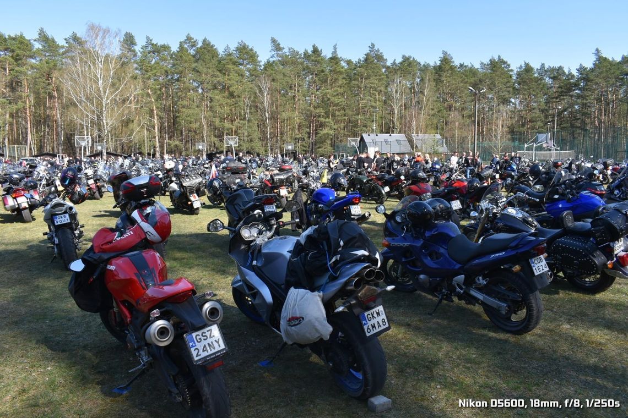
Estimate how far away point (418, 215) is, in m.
4.62
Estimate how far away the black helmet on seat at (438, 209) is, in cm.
503.5
